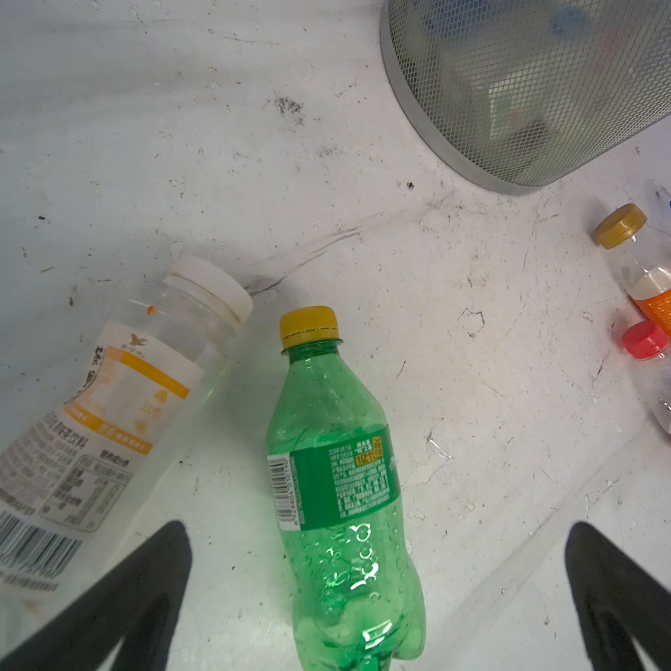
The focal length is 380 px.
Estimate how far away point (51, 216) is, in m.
0.188
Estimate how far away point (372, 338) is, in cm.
25.0
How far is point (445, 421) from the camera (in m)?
0.262
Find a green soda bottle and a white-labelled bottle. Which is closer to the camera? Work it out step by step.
Green soda bottle: pixel (359, 606), depth: about 16.2 cm
White-labelled bottle: pixel (24, 539), depth: about 11.9 cm
Compare the depths: 11.9 < 16.2
Closer to the camera: white-labelled bottle
